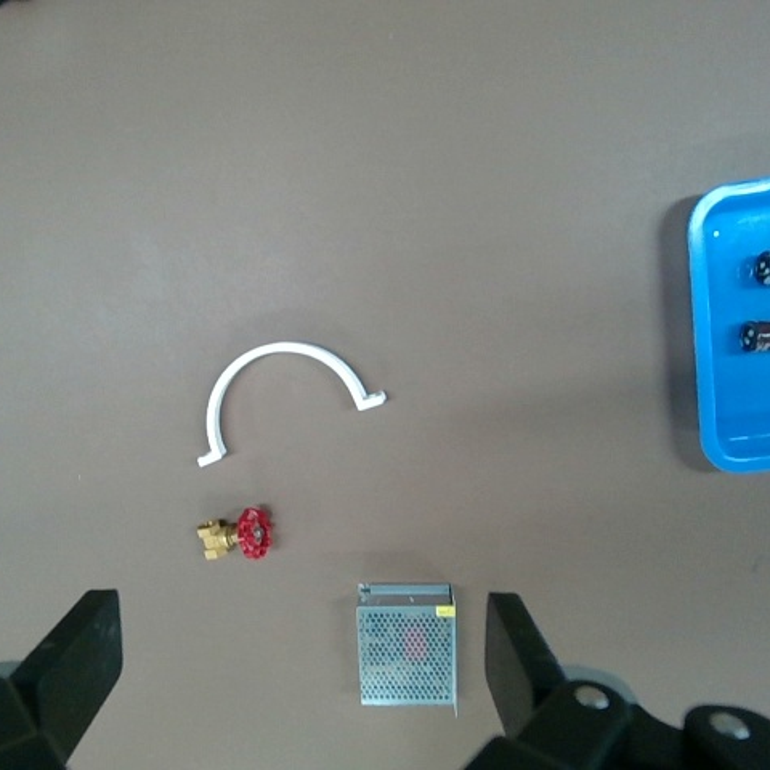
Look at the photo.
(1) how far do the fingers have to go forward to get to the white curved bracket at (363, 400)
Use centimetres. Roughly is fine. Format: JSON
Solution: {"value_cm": 44}
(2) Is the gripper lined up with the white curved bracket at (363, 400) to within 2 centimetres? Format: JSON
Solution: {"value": false}
